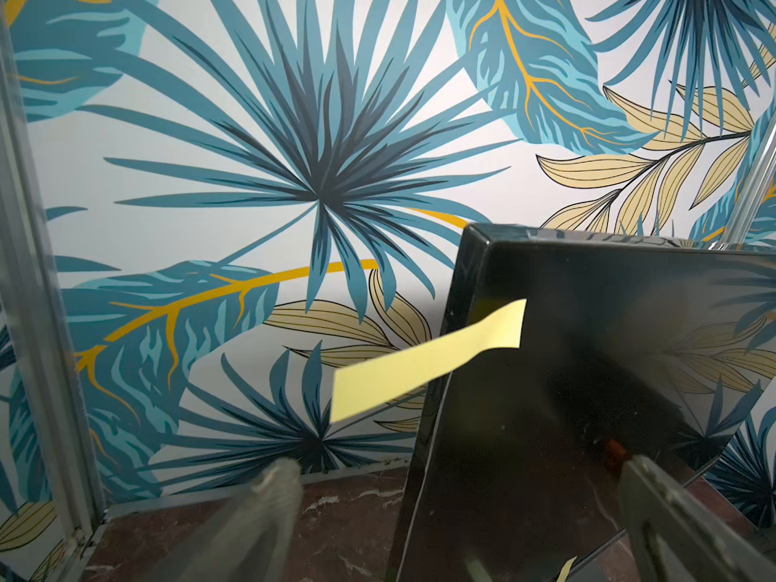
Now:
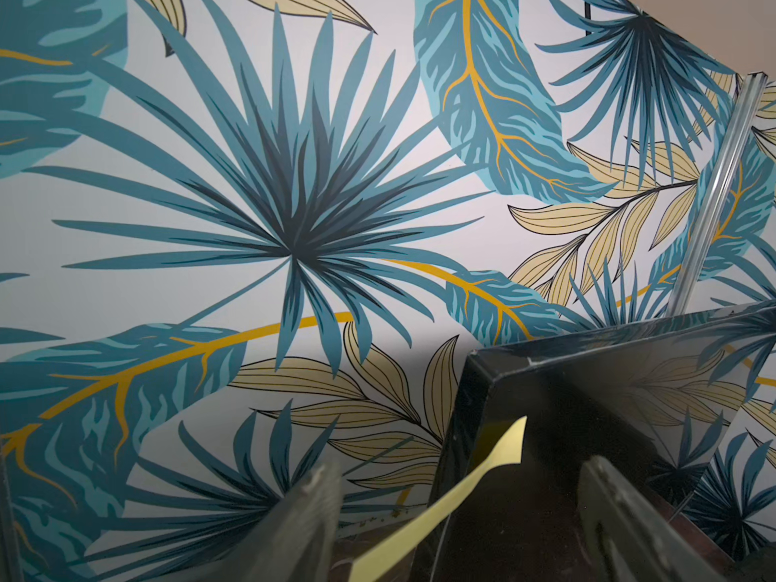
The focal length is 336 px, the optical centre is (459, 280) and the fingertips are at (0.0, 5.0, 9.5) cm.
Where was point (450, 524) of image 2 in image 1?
[446, 416]
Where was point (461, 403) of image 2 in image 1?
[457, 276]
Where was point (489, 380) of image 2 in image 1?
[483, 243]
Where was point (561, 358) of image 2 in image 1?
[568, 241]
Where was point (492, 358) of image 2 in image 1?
[489, 226]
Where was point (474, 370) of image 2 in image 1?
[471, 242]
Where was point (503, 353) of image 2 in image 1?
[502, 226]
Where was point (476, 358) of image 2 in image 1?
[473, 226]
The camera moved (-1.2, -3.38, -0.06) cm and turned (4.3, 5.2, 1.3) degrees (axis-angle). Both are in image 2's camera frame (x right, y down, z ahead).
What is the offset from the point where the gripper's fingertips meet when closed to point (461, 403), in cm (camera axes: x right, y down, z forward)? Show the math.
Same point in image 1: (457, 276)
Lens distortion: small
Without the rotation = (457, 276) rotated by (-4.3, -5.2, -1.3) degrees = (427, 302)
Disparity in y = 302 - 403 = -101 px
Pixels from centre = 302 - 280 = 22 px
Depth = (focal length · move down - pixels from centre · move ahead) / disparity = (336 · (-3.38) - 22 · (-0.06)) / (-101) = (-1135.68 - (-1.32)) / (-101) = -1134.36 / (-101) = 11.2 cm
Right of the camera ≈ 0.1 cm
Down from the camera ≈ 3.9 cm
Offset = (right, down, depth) - fingertips = (0.1, 3.9, 11.2) - (0.0, 5.0, 9.5) = (0.1, -1.1, 1.7) cm
If I closed now, would that point be between the fingertips? no
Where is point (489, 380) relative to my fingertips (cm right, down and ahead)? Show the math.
Same point in image 1: (483, 243)
Lens distortion: small
Without the rotation = (483, 243) rotated by (-4.3, -5.2, -1.3) degrees = (452, 268)
Disparity in y = 268 - 380 = -112 px
Pixels from centre = 268 - 280 = -12 px
Depth = (focal length · move down - pixels from centre · move ahead) / disparity = (336 · (-3.38) - (-12) · (-0.06)) / (-112) = (-1135.68 - 0.72) / (-112) = -1136.4 / (-112) = 10.1 cm
Right of the camera ≈ 0.9 cm
Down from the camera ≈ 2.8 cm
Offset = (right, down, depth) - fingertips = (0.9, 2.8, 10.1) - (0.0, 5.0, 9.5) = (0.9, -2.2, 0.6) cm
If I closed now, would that point be between the fingertips? no
